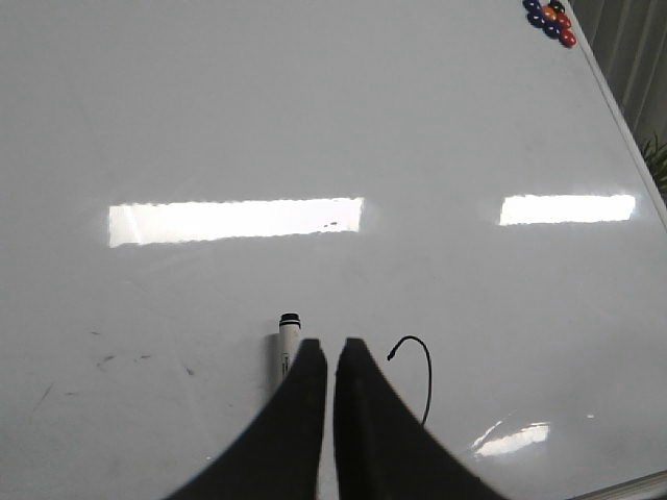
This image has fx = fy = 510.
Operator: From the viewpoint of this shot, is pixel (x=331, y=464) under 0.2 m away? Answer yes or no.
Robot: No
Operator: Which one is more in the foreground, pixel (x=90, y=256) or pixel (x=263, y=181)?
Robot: pixel (x=90, y=256)
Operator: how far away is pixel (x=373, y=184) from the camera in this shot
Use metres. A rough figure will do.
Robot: 0.47
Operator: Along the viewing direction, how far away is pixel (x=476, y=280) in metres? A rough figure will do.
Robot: 0.48
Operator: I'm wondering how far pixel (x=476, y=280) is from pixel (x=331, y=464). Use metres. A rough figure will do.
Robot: 0.21
